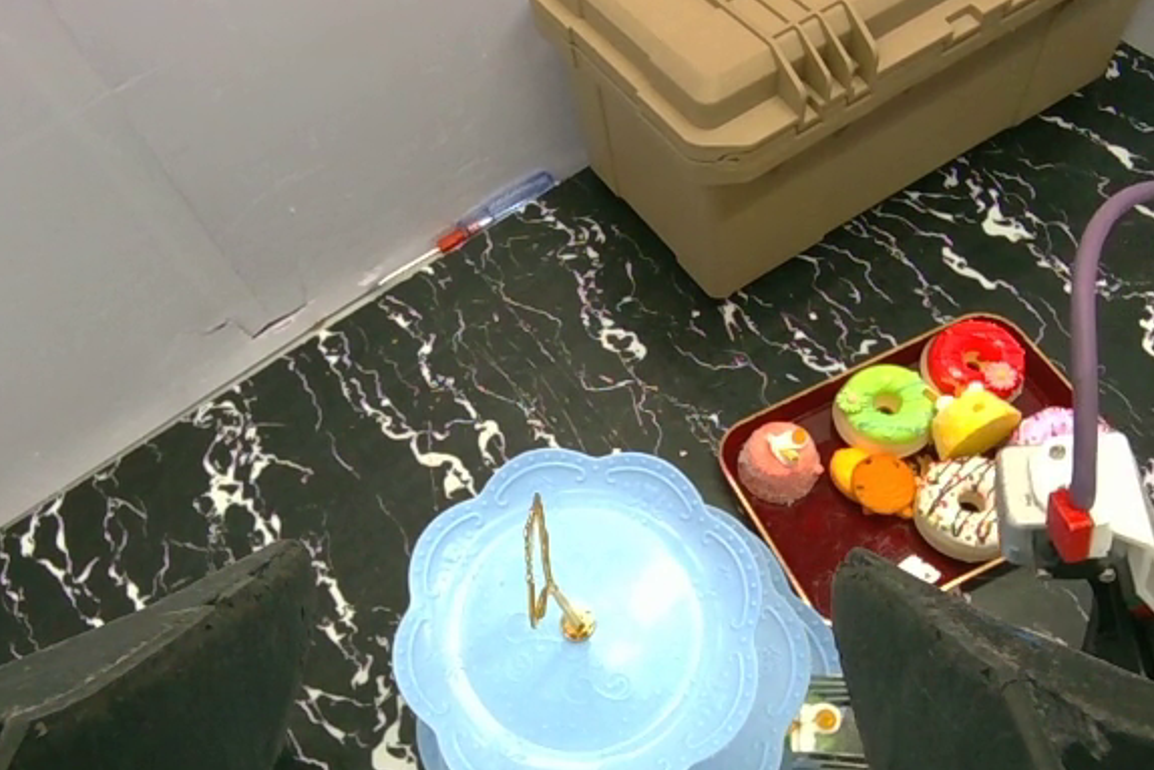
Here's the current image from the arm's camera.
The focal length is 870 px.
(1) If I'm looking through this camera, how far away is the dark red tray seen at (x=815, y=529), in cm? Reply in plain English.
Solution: From the viewpoint of this photo, the dark red tray seen at (x=815, y=529) is 58.7 cm away.
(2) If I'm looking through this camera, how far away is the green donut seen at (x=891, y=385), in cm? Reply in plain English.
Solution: From the viewpoint of this photo, the green donut seen at (x=891, y=385) is 60.0 cm away.
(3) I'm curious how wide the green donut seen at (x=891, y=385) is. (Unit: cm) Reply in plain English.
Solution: A gripper closing on the green donut seen at (x=891, y=385) needs an opening of about 6.1 cm.
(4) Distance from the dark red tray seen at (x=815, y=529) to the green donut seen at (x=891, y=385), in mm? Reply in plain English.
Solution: The dark red tray seen at (x=815, y=529) lies at a distance from the green donut seen at (x=891, y=385) of about 115 mm.
